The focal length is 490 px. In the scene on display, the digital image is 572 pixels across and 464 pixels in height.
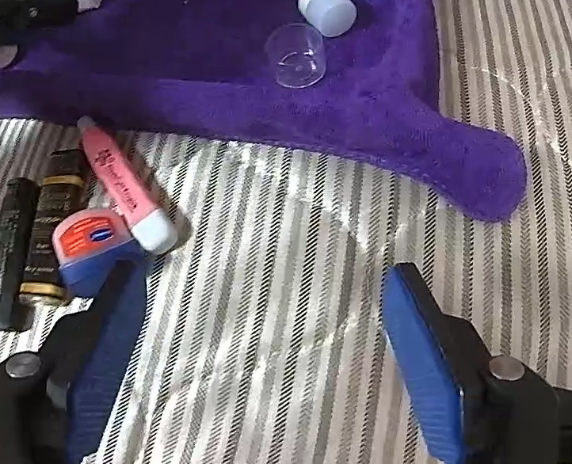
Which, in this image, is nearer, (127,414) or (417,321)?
(417,321)

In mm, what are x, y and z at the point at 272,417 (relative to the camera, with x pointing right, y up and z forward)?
(-5, -70, 174)

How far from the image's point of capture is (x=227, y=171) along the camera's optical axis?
218 millimetres

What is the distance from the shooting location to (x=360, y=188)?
0.204 metres

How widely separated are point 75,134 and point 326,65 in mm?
138

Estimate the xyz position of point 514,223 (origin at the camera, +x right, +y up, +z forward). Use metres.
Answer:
(0.094, 0.001, 0.186)

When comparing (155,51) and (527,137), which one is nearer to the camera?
(527,137)

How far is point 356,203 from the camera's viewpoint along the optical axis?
202 millimetres

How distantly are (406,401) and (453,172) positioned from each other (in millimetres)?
87

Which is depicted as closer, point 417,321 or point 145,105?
point 417,321

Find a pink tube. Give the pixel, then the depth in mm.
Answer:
[129,192], 209 mm

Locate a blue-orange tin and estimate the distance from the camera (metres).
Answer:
(93, 243), 0.192 metres

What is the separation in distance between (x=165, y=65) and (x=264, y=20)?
0.059 m

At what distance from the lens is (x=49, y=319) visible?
0.203 metres

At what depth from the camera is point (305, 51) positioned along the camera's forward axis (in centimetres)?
23.2

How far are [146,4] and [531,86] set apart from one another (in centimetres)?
22.8

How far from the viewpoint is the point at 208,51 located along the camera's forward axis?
0.800 ft

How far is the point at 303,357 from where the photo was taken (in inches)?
7.15

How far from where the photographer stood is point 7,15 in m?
0.151
